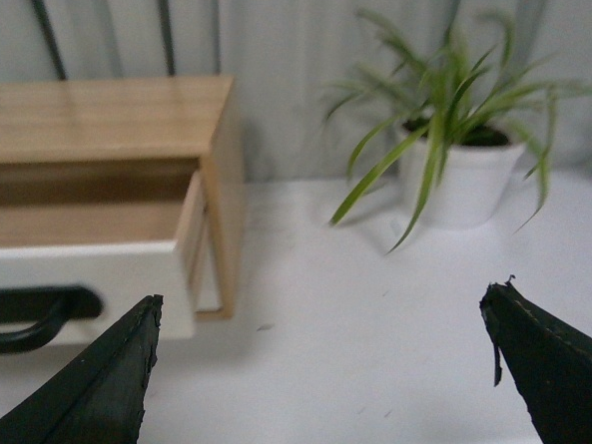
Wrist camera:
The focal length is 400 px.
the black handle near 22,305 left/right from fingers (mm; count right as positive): -164
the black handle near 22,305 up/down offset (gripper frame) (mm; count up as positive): -105
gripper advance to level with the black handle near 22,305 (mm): 106
